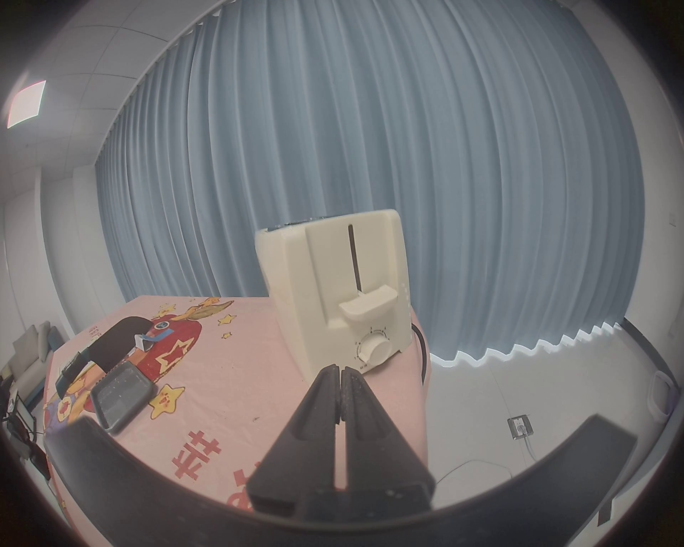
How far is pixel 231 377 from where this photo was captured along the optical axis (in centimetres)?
19.0

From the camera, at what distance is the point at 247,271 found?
1.034 m

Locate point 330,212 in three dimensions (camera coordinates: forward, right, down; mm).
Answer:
(794, -55, -271)

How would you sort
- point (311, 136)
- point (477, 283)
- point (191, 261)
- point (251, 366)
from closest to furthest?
point (251, 366)
point (311, 136)
point (477, 283)
point (191, 261)

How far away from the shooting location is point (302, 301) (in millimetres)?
134

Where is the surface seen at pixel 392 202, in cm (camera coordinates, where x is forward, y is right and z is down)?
(76.6, 22.0, -31.1)

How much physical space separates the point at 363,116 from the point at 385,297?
2.674 ft

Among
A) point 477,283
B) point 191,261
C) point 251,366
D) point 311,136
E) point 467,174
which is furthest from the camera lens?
point 191,261

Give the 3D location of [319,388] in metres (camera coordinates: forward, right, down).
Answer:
(0.071, -0.010, 0.049)

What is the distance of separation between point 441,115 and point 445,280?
74.9 cm

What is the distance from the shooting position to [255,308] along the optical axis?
36.5cm

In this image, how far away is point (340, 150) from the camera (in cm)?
71.9

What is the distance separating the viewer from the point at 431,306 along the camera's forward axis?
892mm

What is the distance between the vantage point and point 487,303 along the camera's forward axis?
805mm

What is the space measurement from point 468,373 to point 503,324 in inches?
13.50

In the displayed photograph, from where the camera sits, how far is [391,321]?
17.4 cm

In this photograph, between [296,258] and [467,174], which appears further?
[467,174]

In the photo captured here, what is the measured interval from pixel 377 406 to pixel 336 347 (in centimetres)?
9.2

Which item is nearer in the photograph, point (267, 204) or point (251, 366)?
point (251, 366)

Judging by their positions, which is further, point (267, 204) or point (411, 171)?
point (267, 204)

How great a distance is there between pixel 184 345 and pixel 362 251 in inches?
13.92

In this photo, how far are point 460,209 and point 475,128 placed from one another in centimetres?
38.0

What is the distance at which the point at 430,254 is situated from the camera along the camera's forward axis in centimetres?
79.8
